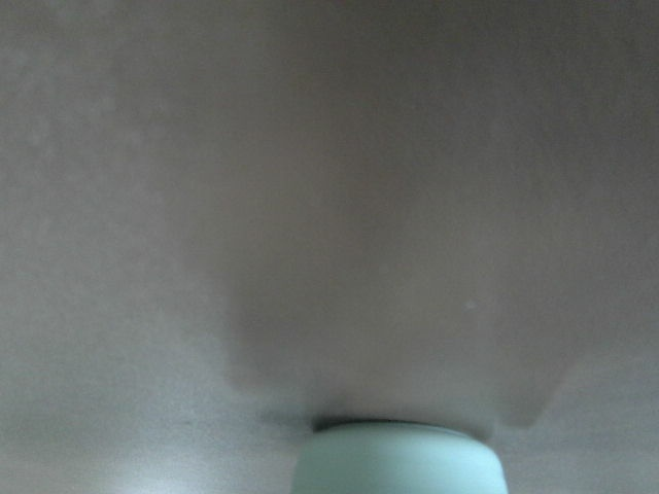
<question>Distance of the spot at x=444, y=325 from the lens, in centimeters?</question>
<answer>About 7.4 cm.</answer>
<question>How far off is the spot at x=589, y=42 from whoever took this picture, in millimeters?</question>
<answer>Close to 34 mm.</answer>
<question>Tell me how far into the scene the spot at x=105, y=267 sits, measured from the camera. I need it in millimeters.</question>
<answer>Estimated at 67 mm.</answer>
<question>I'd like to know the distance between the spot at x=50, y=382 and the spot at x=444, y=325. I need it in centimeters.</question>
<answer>Around 10.1 cm, point to point.</answer>
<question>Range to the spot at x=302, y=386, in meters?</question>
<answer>0.106 m from the camera.</answer>
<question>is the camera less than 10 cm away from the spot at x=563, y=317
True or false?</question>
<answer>True.</answer>
